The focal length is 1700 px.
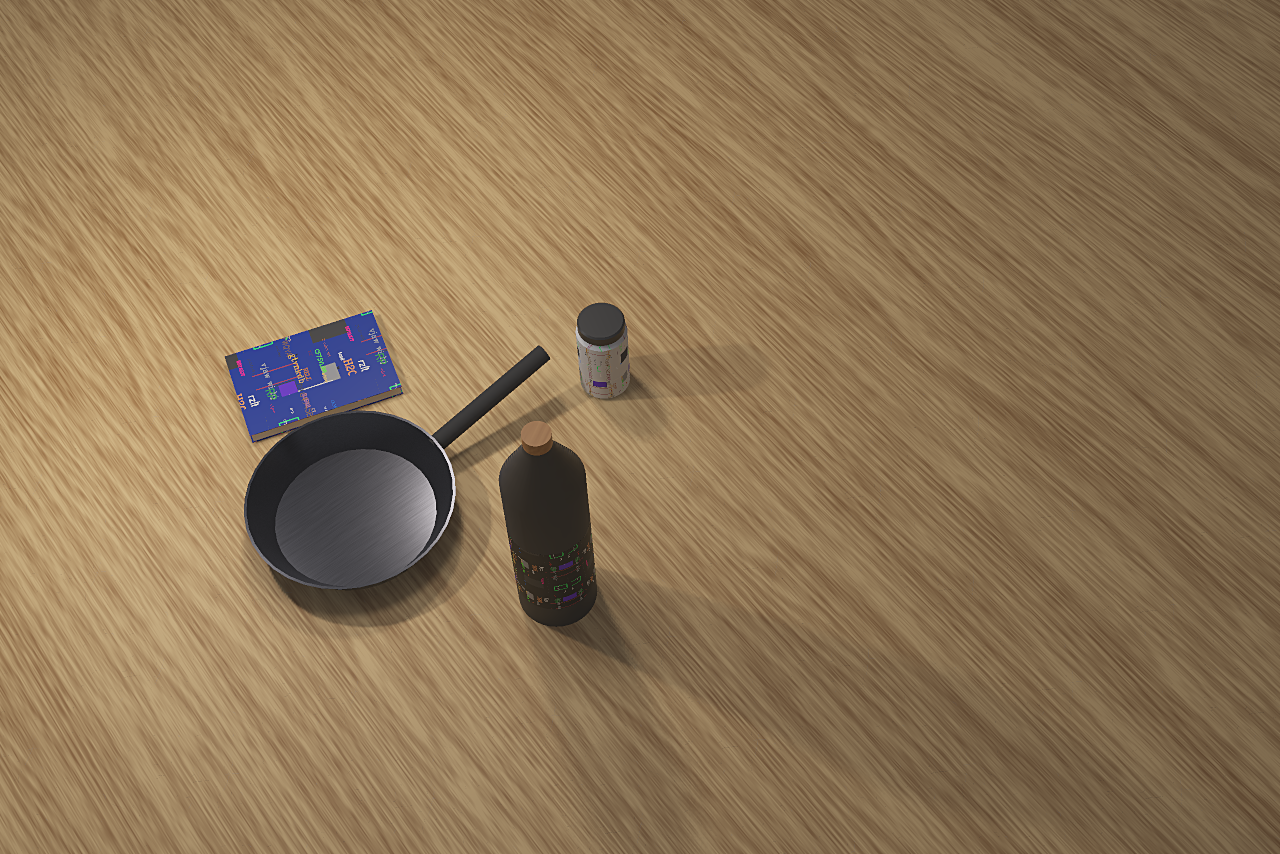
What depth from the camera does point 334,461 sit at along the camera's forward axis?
2.01 metres

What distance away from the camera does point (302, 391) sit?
205.2cm

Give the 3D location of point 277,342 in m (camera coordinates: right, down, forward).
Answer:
(-0.446, -0.104, 2.096)

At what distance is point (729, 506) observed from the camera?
77.14 inches

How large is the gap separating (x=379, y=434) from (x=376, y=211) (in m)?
0.38

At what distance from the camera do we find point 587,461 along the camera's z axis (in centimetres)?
200.0

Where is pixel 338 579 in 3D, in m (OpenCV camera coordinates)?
(-0.339, 0.171, 1.914)

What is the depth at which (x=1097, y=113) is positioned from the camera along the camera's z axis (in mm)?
2301

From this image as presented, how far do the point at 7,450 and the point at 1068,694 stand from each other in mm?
1258

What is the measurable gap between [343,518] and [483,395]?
0.21m

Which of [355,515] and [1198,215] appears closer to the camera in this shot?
[355,515]

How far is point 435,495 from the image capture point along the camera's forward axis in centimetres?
197.2

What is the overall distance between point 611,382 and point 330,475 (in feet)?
1.14

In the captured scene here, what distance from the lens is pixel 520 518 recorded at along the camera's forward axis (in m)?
1.70

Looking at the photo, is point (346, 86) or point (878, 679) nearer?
point (878, 679)

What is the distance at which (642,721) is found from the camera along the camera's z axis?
1.81 m

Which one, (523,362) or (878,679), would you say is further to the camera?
(523,362)
